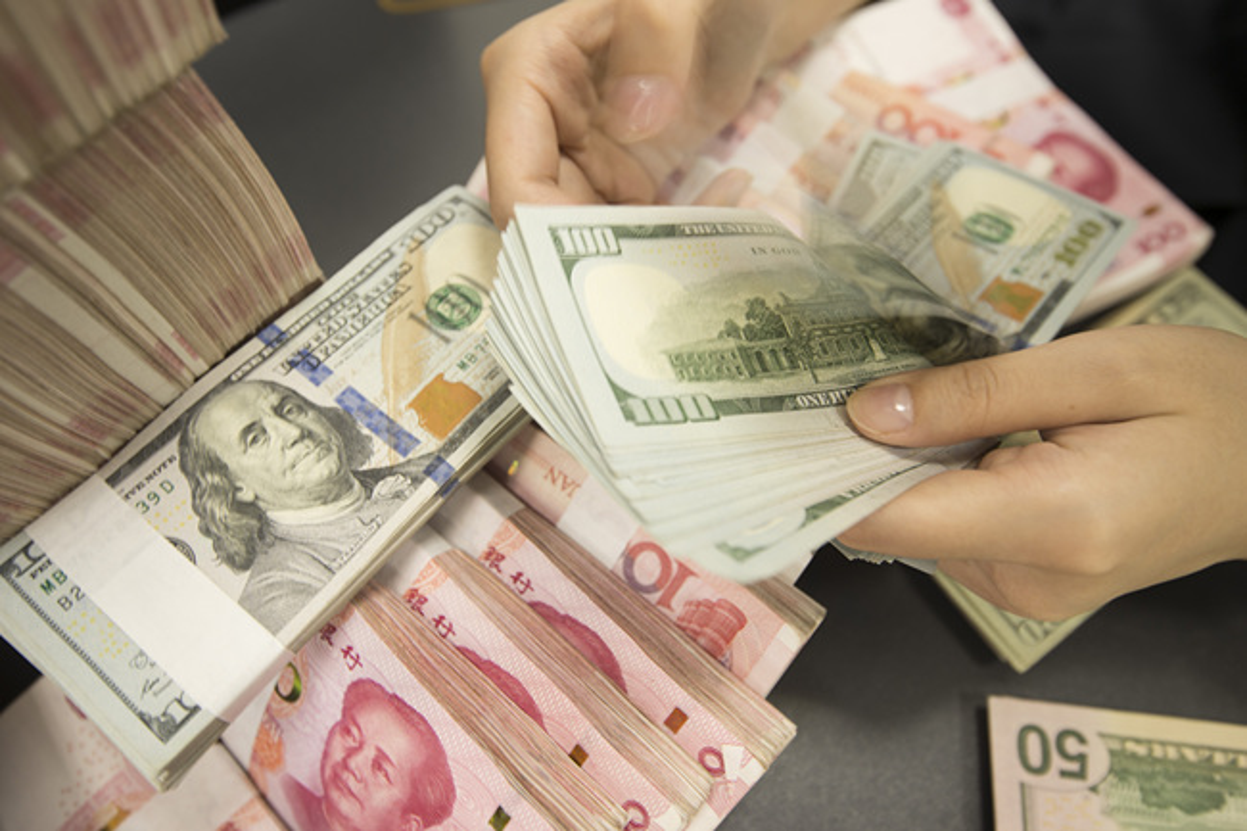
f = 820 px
> What is the distance between the camera and the paper band around banknote bundle at x=160, y=599? Use a full sentence.
In camera coordinates, the paper band around banknote bundle at x=160, y=599 has a depth of 6.7 inches.
> depth of the bundle of banknotes at x=776, y=338
Use a full sentence.
The bundle of banknotes at x=776, y=338 is at a depth of 7.0 inches.
> How far does point x=467, y=686 lie from the point of view of this shot? Use a full sentence.
From the lens, point x=467, y=686 is about 7.0 inches away.
> Compute the depth of the chinese yuan banknote at x=660, y=574 in camera coordinates. Use a full sentence.
The chinese yuan banknote at x=660, y=574 has a depth from the camera of 7.7 inches.
> How far is point x=1219, y=296 from me, looking through this camera? Use a full sentence.
The camera is separated from point x=1219, y=296 by 10.2 inches.
> From the paper band around banknote bundle at x=160, y=599, how far is the bundle of banknotes at x=776, y=338? Use a full sentence.
The 3D distance between the paper band around banknote bundle at x=160, y=599 and the bundle of banknotes at x=776, y=338 comes to 5.5 inches.
> Less than 17 inches between the lens and point x=576, y=238? (yes/no)
Yes.
